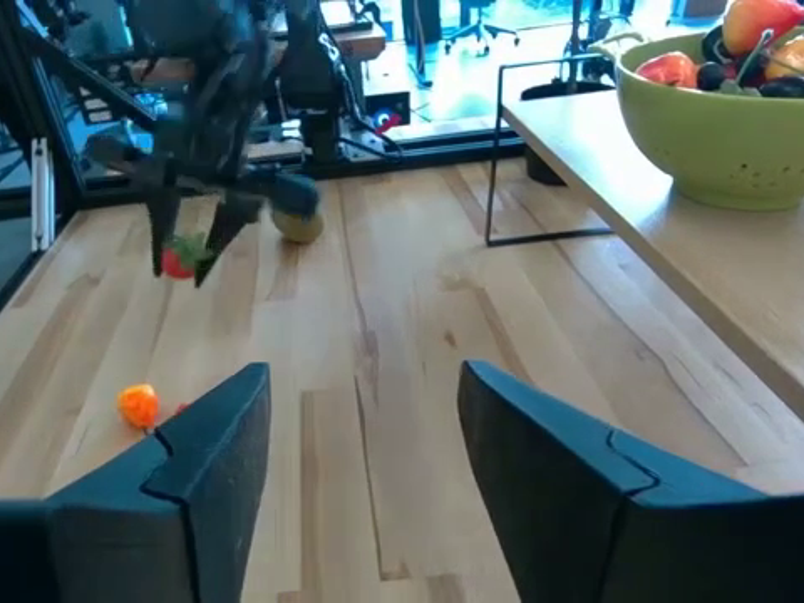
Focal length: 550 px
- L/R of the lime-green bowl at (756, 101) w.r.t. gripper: right
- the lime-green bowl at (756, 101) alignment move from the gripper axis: 17 centimeters to the right, 5 centimeters up
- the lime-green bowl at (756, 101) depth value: 23 centimeters
